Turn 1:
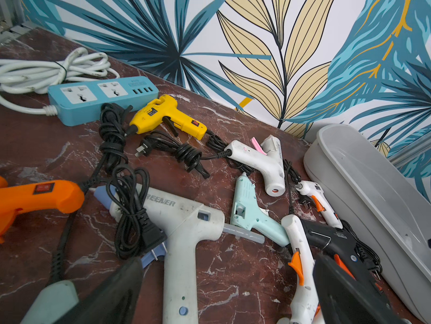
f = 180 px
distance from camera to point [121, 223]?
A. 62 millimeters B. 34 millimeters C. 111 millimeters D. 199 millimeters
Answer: D
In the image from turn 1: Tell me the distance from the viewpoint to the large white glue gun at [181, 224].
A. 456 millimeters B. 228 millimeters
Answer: B
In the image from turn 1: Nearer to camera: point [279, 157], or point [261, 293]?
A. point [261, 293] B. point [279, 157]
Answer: A
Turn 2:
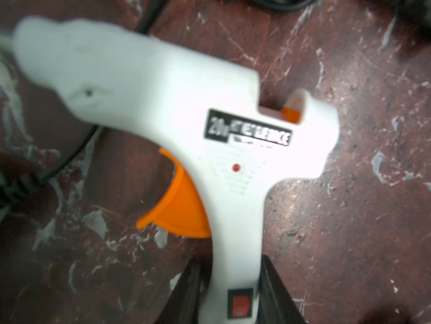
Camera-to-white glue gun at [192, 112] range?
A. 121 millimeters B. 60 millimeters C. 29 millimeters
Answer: B
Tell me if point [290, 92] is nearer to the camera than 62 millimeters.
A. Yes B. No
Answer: B
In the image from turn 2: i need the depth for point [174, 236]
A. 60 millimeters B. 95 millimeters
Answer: B
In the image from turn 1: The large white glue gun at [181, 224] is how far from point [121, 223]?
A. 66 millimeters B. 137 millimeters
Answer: A
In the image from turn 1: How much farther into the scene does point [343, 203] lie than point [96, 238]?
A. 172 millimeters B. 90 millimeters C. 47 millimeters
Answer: A
